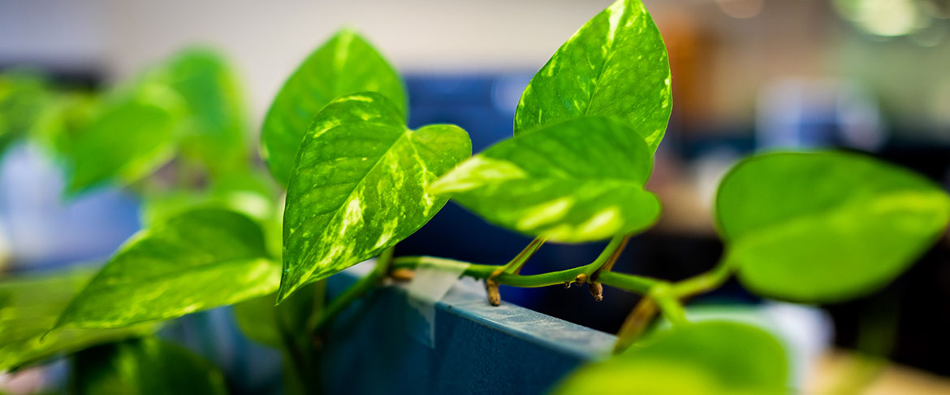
I wonder if the green leaf at pixel (560, 182) is further away from the camera than the green stem at pixel (537, 278).
Answer: nope
Can you tell how far the spot at (362, 240) is from the camera? No need to be exact.
Answer: From the lens, the spot at (362, 240) is about 11 inches away.
How far is the spot at (768, 167) from where the picture was taken? No need to be exact.
Answer: The depth of the spot at (768, 167) is 9 inches.
the depth at the spot at (599, 206)? No need to be exact.
Answer: The range from the camera to the spot at (599, 206) is 10 inches.
